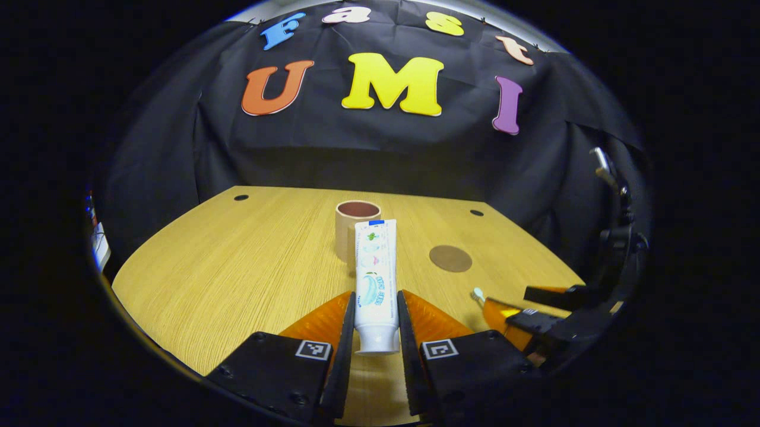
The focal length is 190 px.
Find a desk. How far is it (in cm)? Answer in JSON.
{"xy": [237, 261], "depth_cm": 25.6}
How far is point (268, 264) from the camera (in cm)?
27.0
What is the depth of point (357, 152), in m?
0.587
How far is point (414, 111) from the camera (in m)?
0.520
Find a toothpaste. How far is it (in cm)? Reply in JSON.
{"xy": [375, 273], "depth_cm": 14.0}
